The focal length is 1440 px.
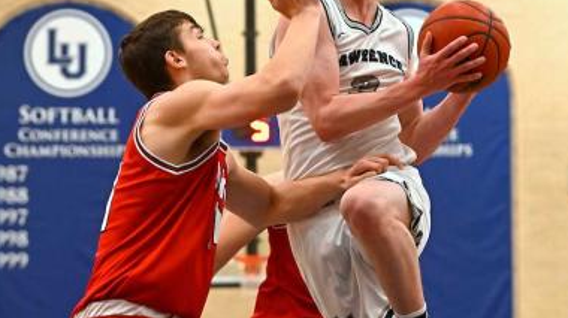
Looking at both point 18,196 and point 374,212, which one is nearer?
point 374,212

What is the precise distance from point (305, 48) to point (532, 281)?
29.3ft

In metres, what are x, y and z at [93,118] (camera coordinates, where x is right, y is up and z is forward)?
(-1.83, 0.39, 13.86)

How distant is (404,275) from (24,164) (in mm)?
8880

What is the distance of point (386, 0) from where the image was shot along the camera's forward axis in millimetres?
13836

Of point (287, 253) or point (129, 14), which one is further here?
point (129, 14)

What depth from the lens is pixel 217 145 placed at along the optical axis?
17.4 feet

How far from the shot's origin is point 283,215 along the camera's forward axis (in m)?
5.80

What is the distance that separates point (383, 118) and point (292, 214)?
59cm

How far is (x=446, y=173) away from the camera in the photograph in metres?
13.7

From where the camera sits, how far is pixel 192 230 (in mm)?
5230

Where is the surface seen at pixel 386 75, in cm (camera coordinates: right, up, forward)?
(41, 33, 574)

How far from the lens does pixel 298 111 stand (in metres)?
5.93

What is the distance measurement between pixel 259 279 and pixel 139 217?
5.84 m

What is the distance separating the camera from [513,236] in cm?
1372

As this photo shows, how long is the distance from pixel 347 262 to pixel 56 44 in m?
8.63

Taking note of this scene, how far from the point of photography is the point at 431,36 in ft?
18.1

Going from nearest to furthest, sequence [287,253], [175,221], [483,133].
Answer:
[175,221], [287,253], [483,133]

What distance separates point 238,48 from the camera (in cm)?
1382

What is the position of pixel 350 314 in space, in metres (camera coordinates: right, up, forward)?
(0.27, -0.63, 5.87)

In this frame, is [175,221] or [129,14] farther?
[129,14]

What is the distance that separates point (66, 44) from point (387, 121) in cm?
853

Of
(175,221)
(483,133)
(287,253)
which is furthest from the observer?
(483,133)
